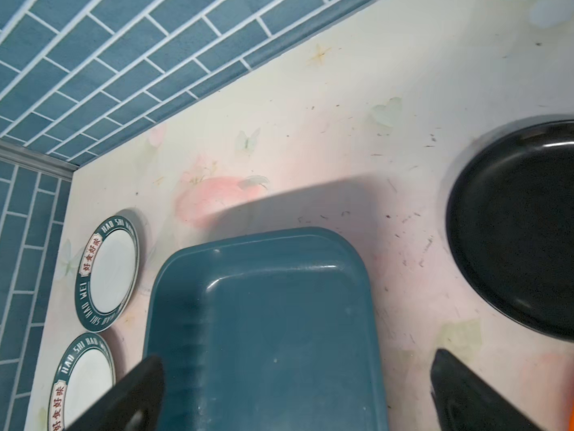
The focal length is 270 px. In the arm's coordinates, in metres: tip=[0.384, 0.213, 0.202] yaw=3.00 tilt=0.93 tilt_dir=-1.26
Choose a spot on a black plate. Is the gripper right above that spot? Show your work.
Black plate: at (565, 229)
Going straight down, the gripper lands at: (376, 339)
Error right in the image: about 0.134 m
Error up in the image: about 0.072 m
Image right, in the arm's axes = (cos(yaw), sin(yaw)) = (cos(3.00), sin(3.00)) = (-0.990, 0.141)
Image up, in the arm's axes = (-sin(yaw), cos(yaw)) = (-0.141, -0.990)
Move = error right * image right + error up * image up = 0.134 * (-0.990, 0.141) + 0.072 * (-0.141, -0.990) = (-0.143, -0.052) m
Goal = tip + move = (0.384, 0.213) + (-0.143, -0.052) = (0.241, 0.161) m
Distance to move = sqrt((-0.143)^2 + (-0.052)^2) = 0.152 m
Lined up (within 0.02 m)? 0.152 >= 0.02, so no
